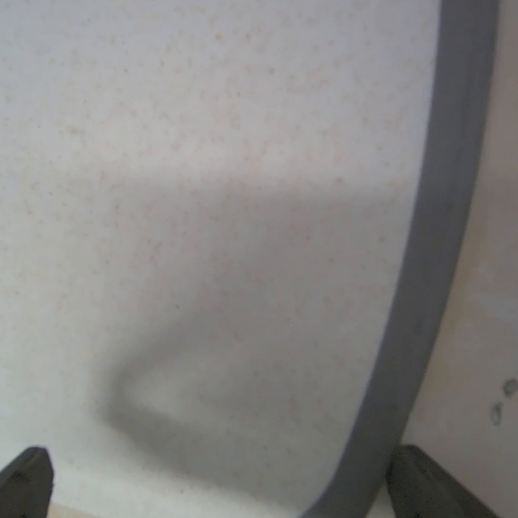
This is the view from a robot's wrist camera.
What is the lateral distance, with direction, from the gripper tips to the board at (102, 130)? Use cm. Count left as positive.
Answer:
3.3
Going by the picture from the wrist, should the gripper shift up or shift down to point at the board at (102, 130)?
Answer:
up
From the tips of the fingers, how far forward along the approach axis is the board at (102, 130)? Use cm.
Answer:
3.5
